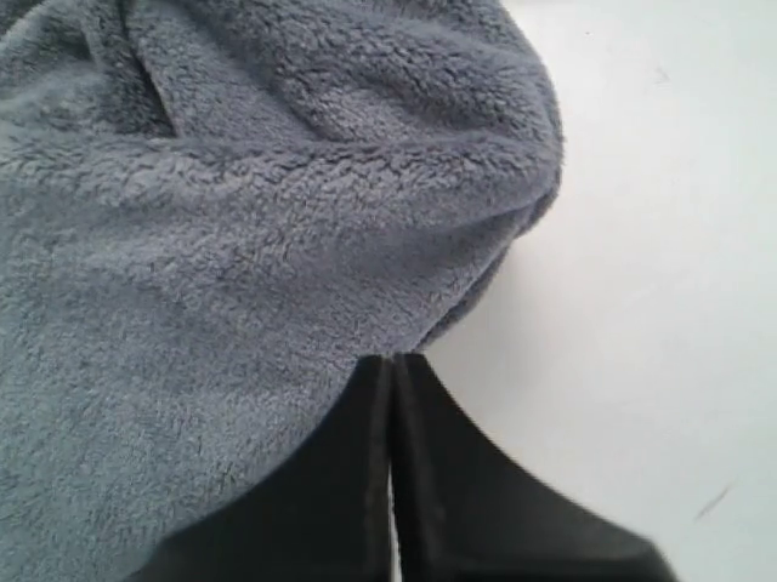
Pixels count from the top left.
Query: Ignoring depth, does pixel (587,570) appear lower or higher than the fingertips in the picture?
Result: Lower.
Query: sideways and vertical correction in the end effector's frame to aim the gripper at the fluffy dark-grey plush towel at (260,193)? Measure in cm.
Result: 3.1 centimeters left, then 3.8 centimeters up.
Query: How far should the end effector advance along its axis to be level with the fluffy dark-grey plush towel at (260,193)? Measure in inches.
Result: ~1.4 inches.
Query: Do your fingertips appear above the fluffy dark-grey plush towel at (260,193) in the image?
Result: No.
